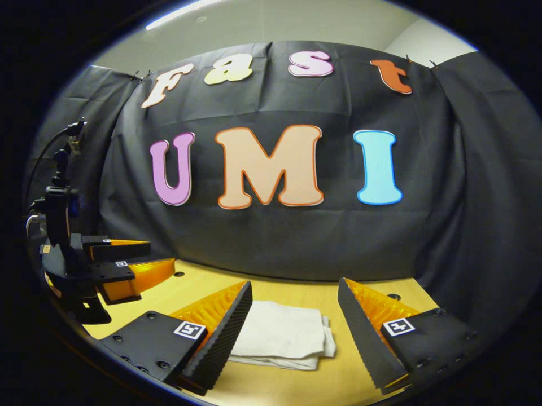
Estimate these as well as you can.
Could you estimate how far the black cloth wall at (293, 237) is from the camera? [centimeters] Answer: ~61.2 cm
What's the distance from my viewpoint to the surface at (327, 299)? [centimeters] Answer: ~49.7 cm
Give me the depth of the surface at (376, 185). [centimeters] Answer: ~51.1 cm
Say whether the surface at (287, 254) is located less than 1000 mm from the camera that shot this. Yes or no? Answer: yes
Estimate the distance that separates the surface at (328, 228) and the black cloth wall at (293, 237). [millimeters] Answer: ~126 mm
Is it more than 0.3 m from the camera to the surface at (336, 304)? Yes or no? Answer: yes
